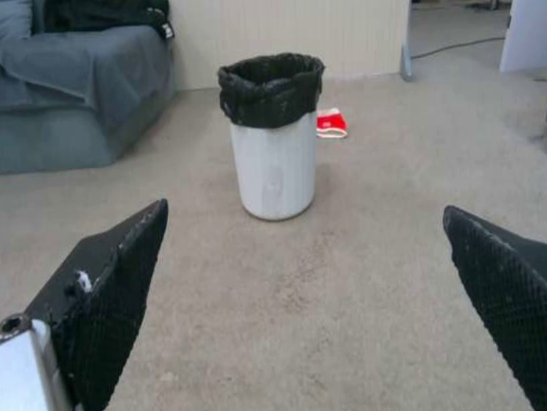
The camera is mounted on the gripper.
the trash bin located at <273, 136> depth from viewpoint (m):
0.708
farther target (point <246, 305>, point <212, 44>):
point <212, 44>
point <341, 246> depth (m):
0.703
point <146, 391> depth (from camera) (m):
0.479
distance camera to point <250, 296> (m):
0.615
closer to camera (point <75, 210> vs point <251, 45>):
point <75, 210>
